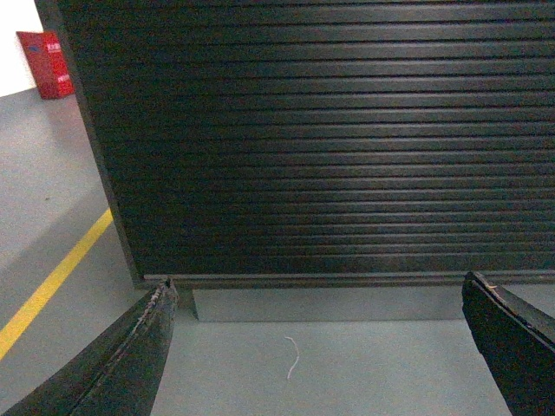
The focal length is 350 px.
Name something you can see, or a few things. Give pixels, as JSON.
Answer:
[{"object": "red box", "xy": [49, 66]}]

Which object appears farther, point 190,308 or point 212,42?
point 190,308

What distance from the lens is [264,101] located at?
0.516 m

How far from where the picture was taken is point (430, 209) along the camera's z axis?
0.592 metres

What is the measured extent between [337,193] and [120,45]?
385 mm

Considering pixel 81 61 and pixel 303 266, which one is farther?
pixel 303 266

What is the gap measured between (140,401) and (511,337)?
0.286 ft

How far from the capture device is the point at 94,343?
0.076 metres

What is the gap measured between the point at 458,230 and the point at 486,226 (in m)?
0.047

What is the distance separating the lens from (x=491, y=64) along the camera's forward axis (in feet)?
1.582

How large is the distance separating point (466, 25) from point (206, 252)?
1.777 feet

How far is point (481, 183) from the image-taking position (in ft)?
1.870

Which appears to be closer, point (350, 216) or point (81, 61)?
point (81, 61)

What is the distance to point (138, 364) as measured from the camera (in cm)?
7.9

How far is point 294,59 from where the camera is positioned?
1.624 ft

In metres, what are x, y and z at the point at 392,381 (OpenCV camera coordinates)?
(0.202, 0.312, 0.653)

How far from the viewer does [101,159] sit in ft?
1.791

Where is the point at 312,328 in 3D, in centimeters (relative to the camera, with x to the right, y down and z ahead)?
(6.0, 24.7, 76.8)
